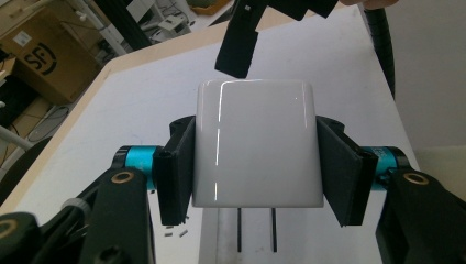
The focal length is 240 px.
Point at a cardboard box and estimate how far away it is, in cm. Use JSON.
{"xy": [55, 67], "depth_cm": 215.2}
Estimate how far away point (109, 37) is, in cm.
200.3
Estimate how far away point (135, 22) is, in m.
1.308
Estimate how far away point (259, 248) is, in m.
0.192
